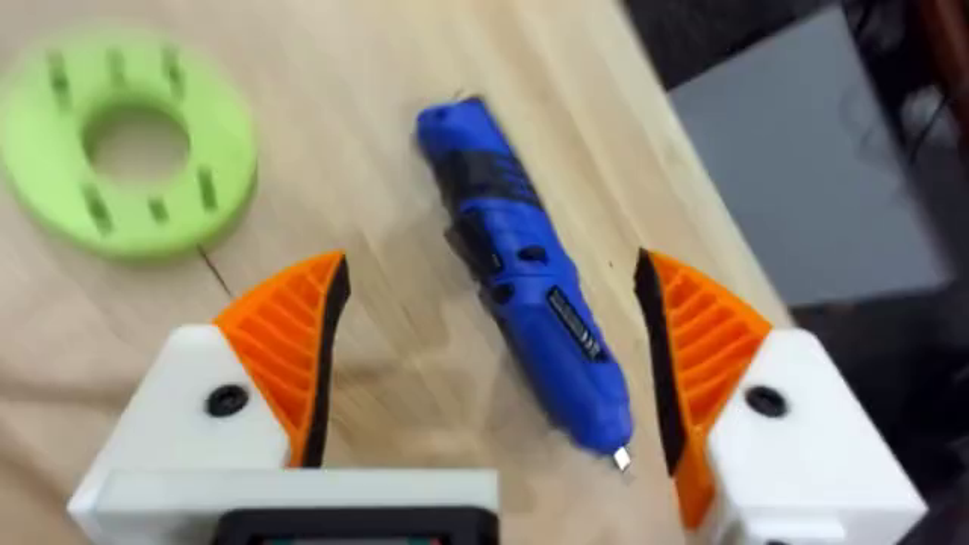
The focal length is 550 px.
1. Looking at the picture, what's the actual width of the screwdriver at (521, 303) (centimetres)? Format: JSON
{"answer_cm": 5.0}
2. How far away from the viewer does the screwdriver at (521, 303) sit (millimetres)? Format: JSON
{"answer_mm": 274}
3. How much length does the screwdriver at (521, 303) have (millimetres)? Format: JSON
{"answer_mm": 203}
